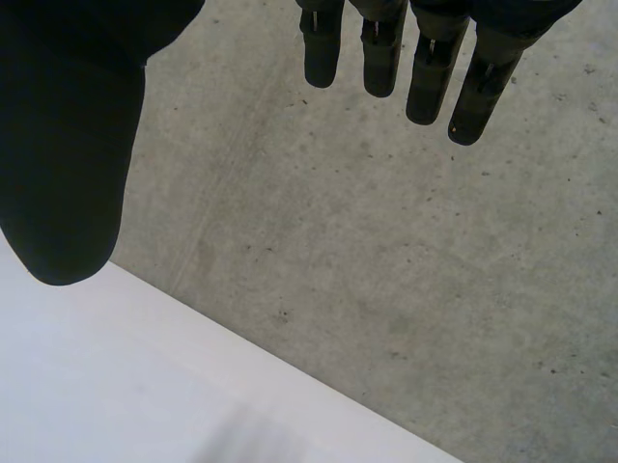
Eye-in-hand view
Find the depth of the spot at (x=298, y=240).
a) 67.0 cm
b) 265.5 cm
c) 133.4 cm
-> a
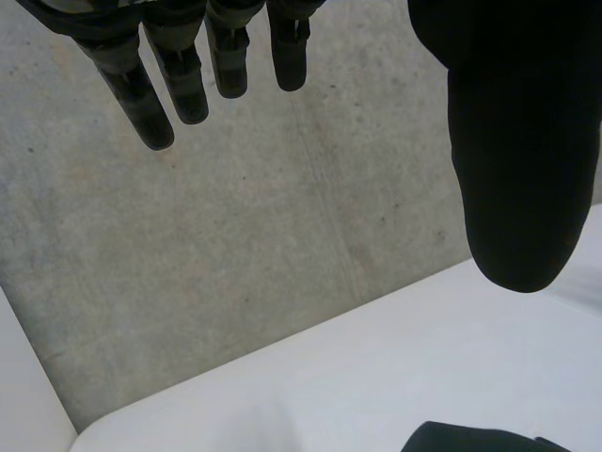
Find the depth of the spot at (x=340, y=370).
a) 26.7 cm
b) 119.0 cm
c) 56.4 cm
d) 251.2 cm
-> c
